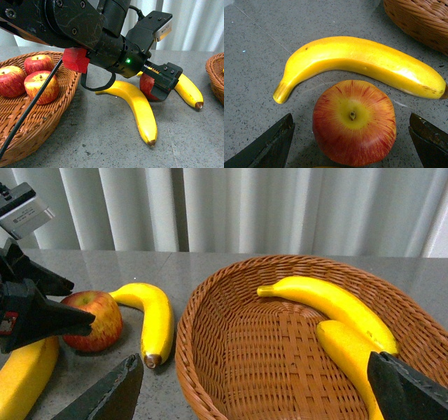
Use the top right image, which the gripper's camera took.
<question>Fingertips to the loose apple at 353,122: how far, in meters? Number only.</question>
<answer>0.007</answer>
